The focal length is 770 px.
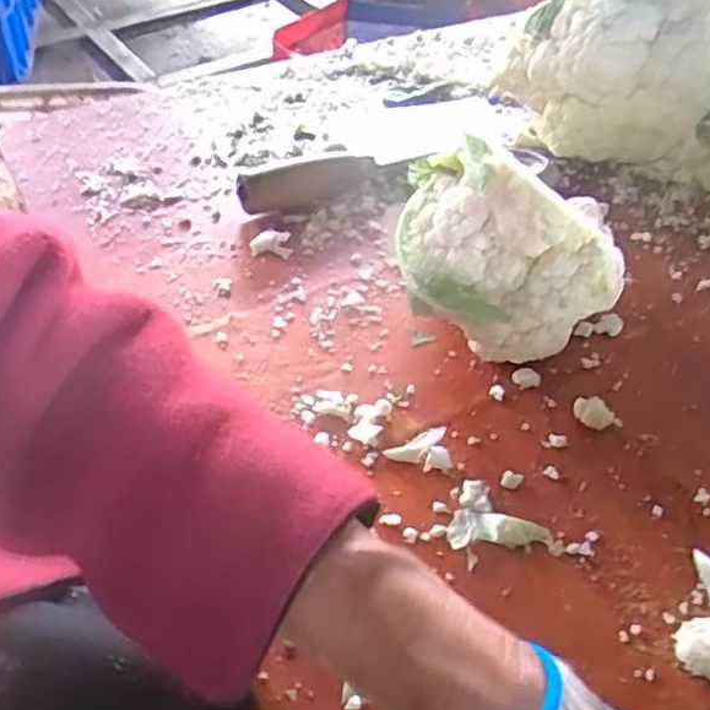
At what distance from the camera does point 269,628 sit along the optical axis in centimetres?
23.0

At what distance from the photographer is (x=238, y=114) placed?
62.9 cm

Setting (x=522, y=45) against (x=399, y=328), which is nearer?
(x=399, y=328)

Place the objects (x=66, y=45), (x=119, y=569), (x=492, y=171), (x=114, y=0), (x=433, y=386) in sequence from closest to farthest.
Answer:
(x=119, y=569) → (x=492, y=171) → (x=433, y=386) → (x=66, y=45) → (x=114, y=0)

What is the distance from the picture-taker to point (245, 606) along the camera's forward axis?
9.11 inches

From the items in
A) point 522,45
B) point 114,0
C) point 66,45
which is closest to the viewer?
point 522,45

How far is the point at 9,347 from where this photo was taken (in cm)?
24.4

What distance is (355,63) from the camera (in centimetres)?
69.6

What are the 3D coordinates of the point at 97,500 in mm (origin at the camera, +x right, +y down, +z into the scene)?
(-84, 48, 246)

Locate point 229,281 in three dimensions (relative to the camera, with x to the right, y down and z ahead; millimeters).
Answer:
(-77, -45, 471)

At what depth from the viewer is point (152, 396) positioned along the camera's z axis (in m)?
0.25

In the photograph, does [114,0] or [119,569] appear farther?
[114,0]

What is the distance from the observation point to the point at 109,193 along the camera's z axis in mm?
541

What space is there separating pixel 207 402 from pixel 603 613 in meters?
0.19

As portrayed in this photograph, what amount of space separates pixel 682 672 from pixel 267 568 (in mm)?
189

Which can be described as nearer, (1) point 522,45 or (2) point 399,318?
(2) point 399,318

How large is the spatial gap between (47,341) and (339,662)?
140 millimetres

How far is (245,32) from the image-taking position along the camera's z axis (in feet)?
5.20

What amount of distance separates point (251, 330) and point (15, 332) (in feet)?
0.66

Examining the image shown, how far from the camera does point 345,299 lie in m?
0.46

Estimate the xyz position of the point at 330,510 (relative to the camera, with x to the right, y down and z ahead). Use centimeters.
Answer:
(-0.7, 4.7, 23.0)

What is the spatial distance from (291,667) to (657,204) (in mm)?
406
